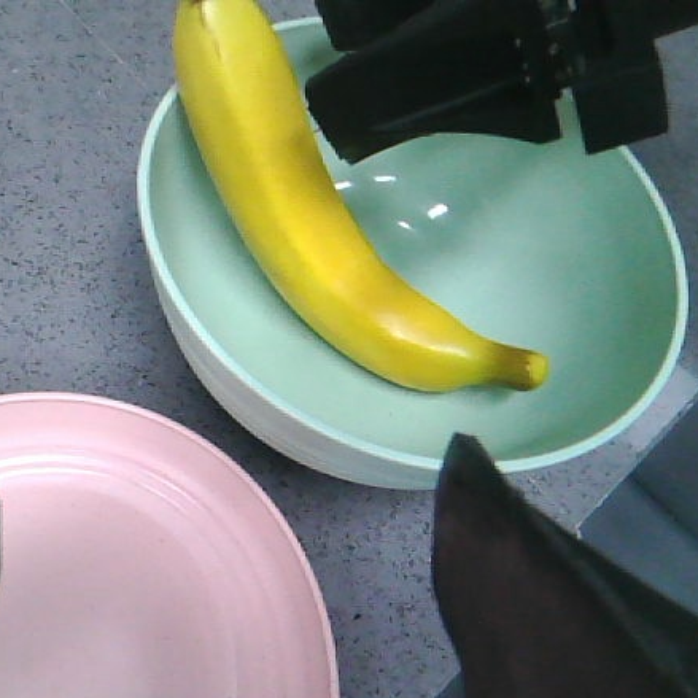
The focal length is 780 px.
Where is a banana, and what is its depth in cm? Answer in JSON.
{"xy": [239, 88], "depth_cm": 26.9}
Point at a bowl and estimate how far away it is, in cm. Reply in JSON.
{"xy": [546, 245], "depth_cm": 33.2}
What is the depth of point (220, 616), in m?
0.28
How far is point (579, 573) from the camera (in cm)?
8.2
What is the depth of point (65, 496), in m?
0.29
